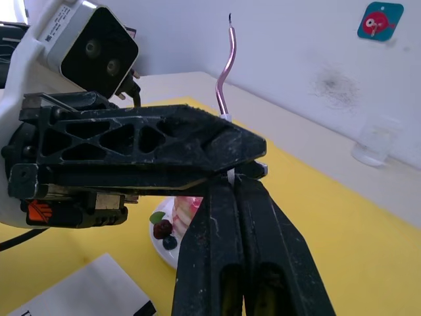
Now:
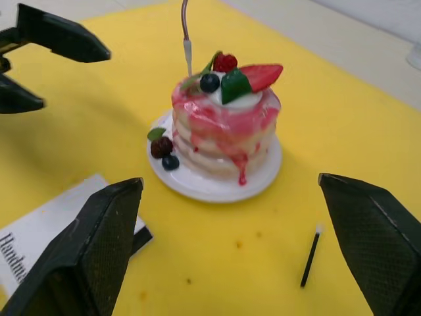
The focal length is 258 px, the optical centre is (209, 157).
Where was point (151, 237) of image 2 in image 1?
[155, 311]
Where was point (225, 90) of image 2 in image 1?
hidden
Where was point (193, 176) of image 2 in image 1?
hidden
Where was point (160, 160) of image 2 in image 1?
[161, 240]
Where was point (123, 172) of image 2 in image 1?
[128, 251]
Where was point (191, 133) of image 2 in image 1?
[191, 219]
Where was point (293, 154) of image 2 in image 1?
hidden
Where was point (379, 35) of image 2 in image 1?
[329, 133]
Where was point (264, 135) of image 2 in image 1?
hidden
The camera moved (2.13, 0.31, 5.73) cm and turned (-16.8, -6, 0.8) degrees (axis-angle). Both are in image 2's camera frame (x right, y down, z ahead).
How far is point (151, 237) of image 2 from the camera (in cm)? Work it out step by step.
Match in image 1: (155, 311)
Lens distortion: small
With the camera's turn undone = (155, 311) rotated by (16.8, 6, -0.8) degrees = (189, 220)
Shift in x = 189 - 151 = 38 px
Pixels from centre = 189 - 209 = -20 px
Depth = (focal length * move right - pixels from centre * move ahead) / shift = (258 * 2.13 - (-20) * 5.73) / 38 = (549.54 - (-114.6)) / 38 = 664.14 / 38 = 17.5 cm
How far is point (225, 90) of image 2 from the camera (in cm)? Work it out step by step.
Match in image 1: hidden, so can't triangulate
Depth by eye ≈ 17.2 cm
